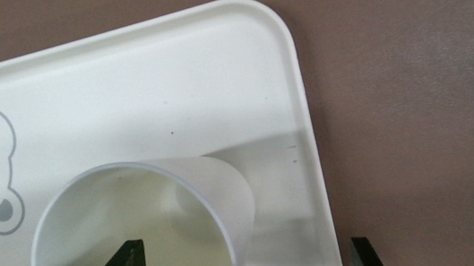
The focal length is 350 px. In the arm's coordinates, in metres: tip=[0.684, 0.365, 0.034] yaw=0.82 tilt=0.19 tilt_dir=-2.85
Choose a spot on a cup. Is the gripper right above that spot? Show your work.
Cup: pixel (189, 206)
Spot straight below the gripper: (260, 222)
Error right in the picture ≈ -0.041 m
Error up in the picture ≈ 0.008 m
Picture right, in the arm's axes = (cos(yaw), sin(yaw)) = (cos(0.82), sin(0.82)) = (0.682, 0.731)
Picture up, in the arm's axes = (-sin(yaw), cos(yaw)) = (-0.731, 0.682)
Move = error right * picture right + error up * picture up = -0.041 * (0.682, 0.731) + 0.008 * (-0.731, 0.682) = (-0.034, -0.025) m
New position = tip + move = (0.684, 0.365) + (-0.034, -0.025) = (0.650, 0.340) m
Distance to move = sqrt((-0.034)^2 + (-0.025)^2) = 0.042 m
Lined up (within 0.02 m)? 0.042 >= 0.02, so no
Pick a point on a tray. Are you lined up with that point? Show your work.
Tray: pixel (202, 80)
Spot straight below the gripper: (260, 222)
Error right in the picture ≈ -0.032 m
Error up in the picture ≈ 0.081 m
Picture right, in the arm's axes = (cos(yaw), sin(yaw)) = (cos(0.82), sin(0.82)) = (0.682, 0.731)
Picture up, in the arm's axes = (-sin(yaw), cos(yaw)) = (-0.731, 0.682)
Move = error right * picture right + error up * picture up = -0.032 * (0.682, 0.731) + 0.081 * (-0.731, 0.682) = (-0.081, 0.032) m
New position = tip + move = (0.684, 0.365) + (-0.081, 0.032) = (0.603, 0.397) m
Distance to move = sqrt((-0.081)^2 + 0.032^2) = 0.087 m
Lined up (within 0.02 m)? 0.087 >= 0.02, so no
